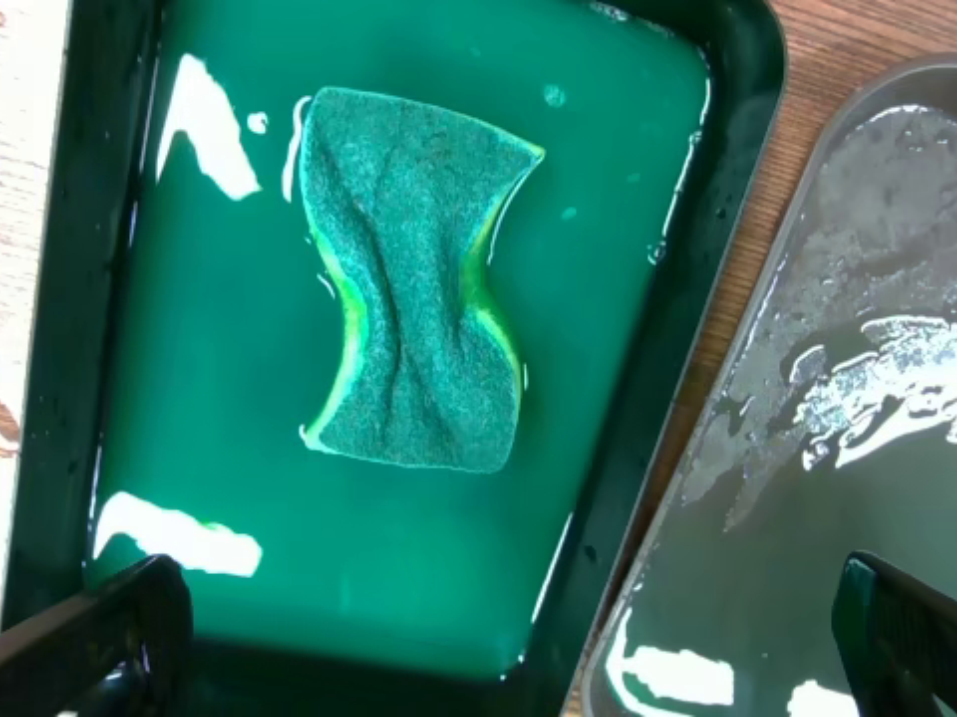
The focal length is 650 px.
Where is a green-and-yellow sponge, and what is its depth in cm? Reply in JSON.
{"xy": [413, 172], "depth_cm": 18.4}
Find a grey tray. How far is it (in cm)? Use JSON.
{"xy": [922, 427], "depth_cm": 25.9}
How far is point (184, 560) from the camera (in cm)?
23.8
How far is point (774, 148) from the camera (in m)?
0.227
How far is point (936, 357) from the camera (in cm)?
25.2
